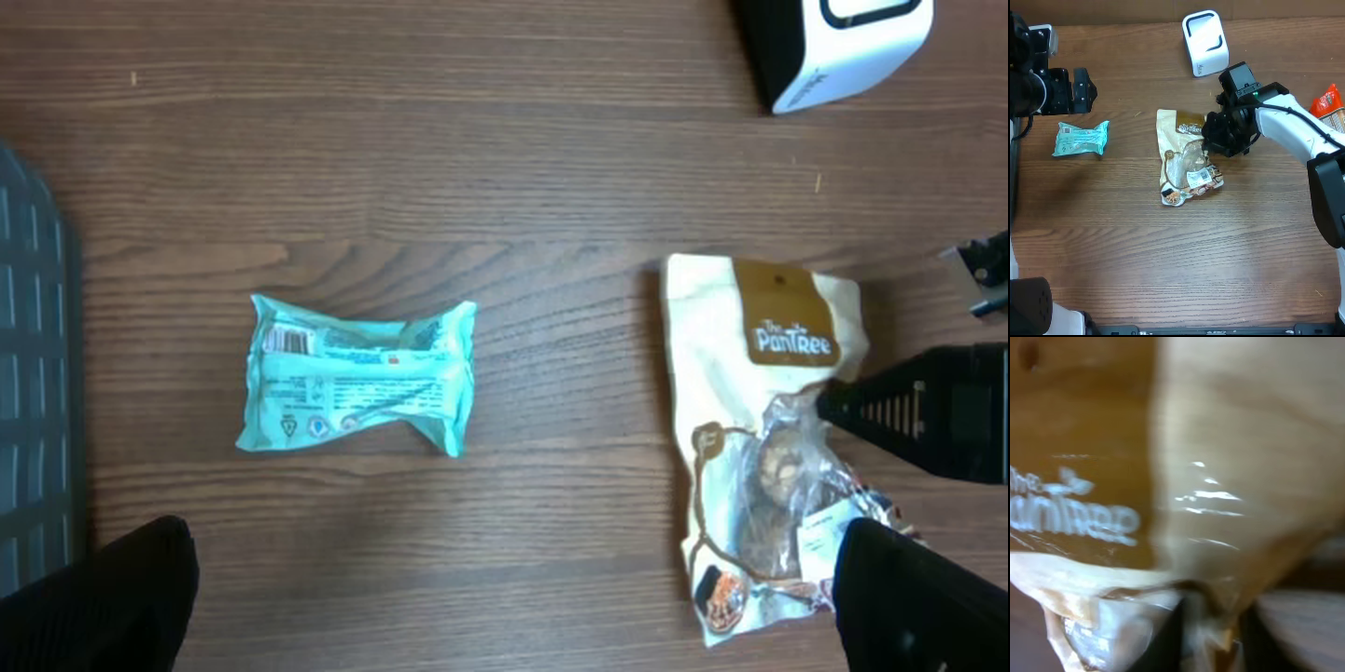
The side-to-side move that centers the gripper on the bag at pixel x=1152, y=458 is 20 mm left.
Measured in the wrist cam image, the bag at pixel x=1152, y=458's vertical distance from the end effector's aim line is 44 mm up.
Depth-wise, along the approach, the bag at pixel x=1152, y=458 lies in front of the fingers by 22 mm.
